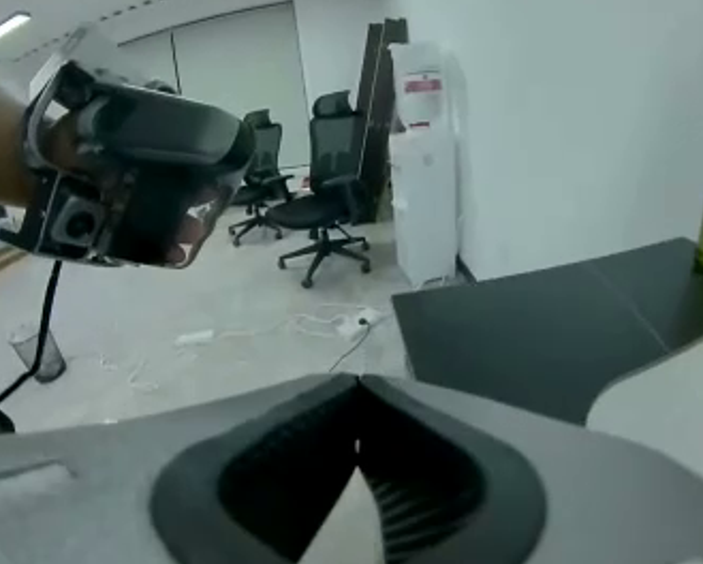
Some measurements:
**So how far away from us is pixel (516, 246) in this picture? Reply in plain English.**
It's roughly 108.8 cm from the lens.

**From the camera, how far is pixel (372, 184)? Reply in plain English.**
The depth is 255.4 cm.

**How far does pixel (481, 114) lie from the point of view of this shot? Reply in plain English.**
The depth is 113.5 cm.

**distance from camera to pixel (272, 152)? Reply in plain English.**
Depth: 265.9 cm.

